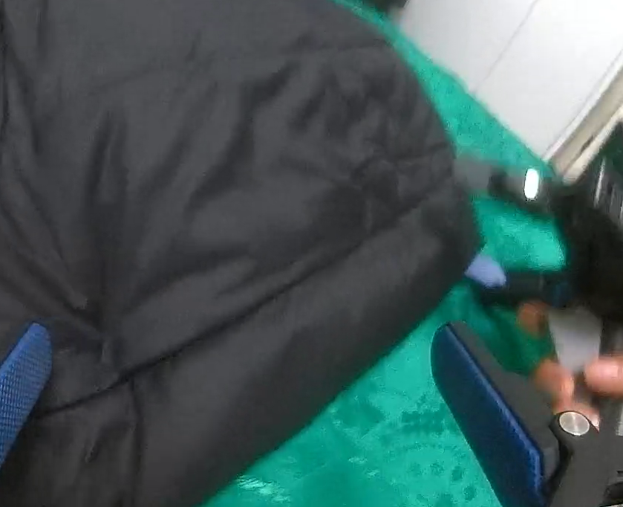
1. Kindly provide the distance between the surface at [261, 388] and the surface at [603, 49]. I need it in centimetres. Just the number.
227.0
2. Kindly provide the distance between the surface at [200, 386] and the surface at [137, 367]. I need it in centimetres. Just the number.
2.1
3. Kindly provide the distance between the surface at [427, 445] and the surface at [268, 450]. I need it in centimetres. Just the number.
8.9
4. Which sits closer to the camera, the surface at [190, 395] or the surface at [427, 445], in this frame?
surface at [190, 395]
5. Please report the distance between the lens and the surface at [137, 367]. I need it in centimetres. Just the number.
13.8
6. Answer this for the image: the surface at [603, 49] closer to the camera than the surface at [268, 450]? Write 1 for yes and 0 for no.
0
